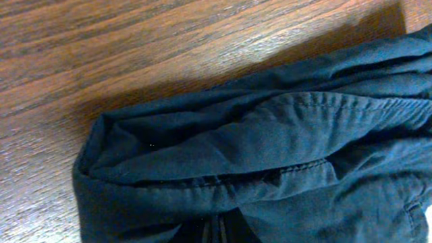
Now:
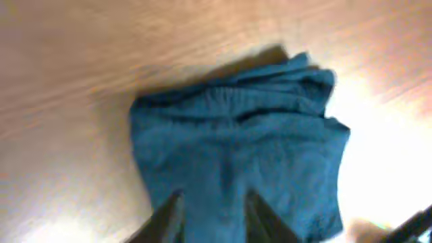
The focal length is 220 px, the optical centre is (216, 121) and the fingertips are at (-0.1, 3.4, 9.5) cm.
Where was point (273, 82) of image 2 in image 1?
[394, 74]
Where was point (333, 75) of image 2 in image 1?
out of view
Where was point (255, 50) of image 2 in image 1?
[357, 13]
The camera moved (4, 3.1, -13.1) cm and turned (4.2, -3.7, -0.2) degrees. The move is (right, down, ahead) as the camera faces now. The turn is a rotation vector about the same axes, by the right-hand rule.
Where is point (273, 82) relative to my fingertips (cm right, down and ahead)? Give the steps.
Match in image 1: (394, 74)
Lens distortion: small
Corrected for the turn = (394, 74) rotated by (-4.2, 3.7, 0.2) degrees = (416, 89)
Shift in x = 416 - 273 = 143 px
Pixels from centre = 416 - 216 = 200 px
Depth = (focal length * move right - pixels from centre * move ahead) / shift = (220 * 4 - 200 * (-13.1)) / 143 = (880 - (-2620)) / 143 = 3500 / 143 = 24.5 cm
Right of the camera: about 6.4 cm
Down from the camera: about -4.5 cm
From the fingertips = (right, down, depth) - fingertips = (6.4, -4.5, 24.5) - (-0.1, 3.4, 9.5) = (6.5, -7.9, 15.0) cm
Between the fingers? no
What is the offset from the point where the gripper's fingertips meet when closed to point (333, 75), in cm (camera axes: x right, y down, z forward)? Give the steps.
Match in image 1: out of view, so can't triangulate
Depth by eye: about 28.1 cm
Right of the camera: about 15.1 cm
Down from the camera: about -5.9 cm
From the fingertips = (right, down, depth) - fingertips = (15.1, -5.9, 28.1) - (-0.1, 3.4, 9.5) = (15.2, -9.3, 18.6) cm
Between the fingers? no
